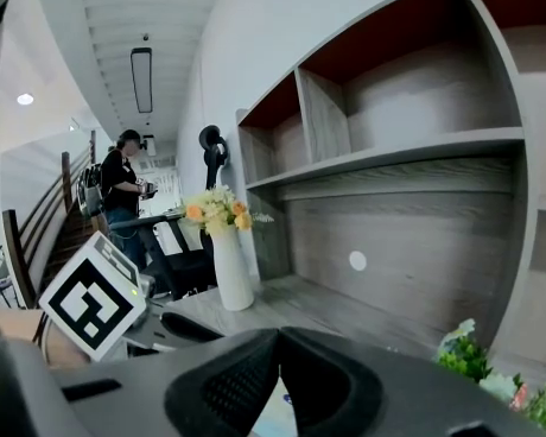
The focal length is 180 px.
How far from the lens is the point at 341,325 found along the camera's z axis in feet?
1.120

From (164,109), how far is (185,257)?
9.292 feet

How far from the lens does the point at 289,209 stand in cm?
62.6

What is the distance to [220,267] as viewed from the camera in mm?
459

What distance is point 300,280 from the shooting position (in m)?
0.598

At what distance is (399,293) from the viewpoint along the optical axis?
0.323m

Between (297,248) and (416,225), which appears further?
(297,248)

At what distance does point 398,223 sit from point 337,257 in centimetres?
19.6

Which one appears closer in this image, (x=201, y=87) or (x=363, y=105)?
(x=363, y=105)

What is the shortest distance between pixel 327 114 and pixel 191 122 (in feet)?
6.806

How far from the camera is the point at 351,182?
38.3 cm

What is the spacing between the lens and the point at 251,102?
73.0 cm

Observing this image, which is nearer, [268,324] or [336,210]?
[268,324]

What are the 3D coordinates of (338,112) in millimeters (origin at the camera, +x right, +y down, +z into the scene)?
(145, -241, 365)

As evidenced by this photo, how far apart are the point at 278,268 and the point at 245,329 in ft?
1.024

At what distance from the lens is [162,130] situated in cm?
319.4

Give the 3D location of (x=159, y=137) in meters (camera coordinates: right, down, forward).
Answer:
(-2.453, -1.817, 3.444)

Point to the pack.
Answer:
[271, 417]
